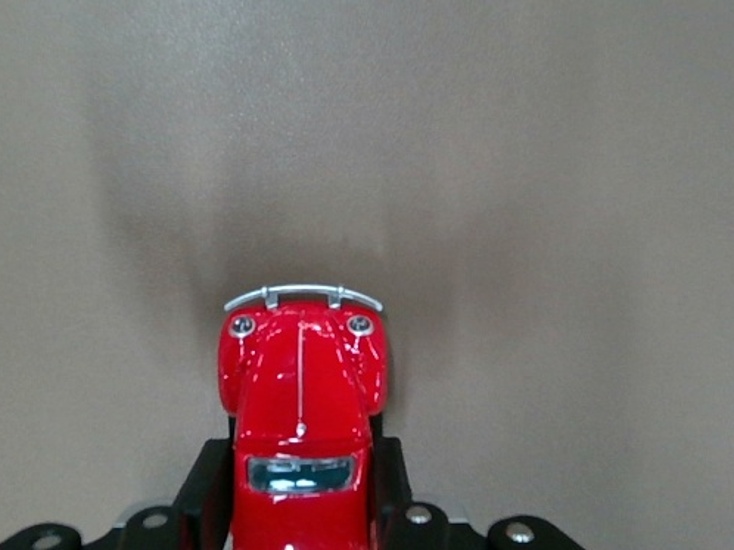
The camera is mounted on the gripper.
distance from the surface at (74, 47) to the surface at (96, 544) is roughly 5 inches
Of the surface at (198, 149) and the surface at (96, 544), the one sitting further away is the surface at (198, 149).
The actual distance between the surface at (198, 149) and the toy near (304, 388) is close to 3 inches.
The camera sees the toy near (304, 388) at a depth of 5 inches.
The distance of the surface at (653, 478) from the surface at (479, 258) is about 3 inches.
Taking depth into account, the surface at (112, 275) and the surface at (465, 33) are 5 inches apart.
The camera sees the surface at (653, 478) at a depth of 7 inches.
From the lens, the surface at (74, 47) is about 6 inches away.
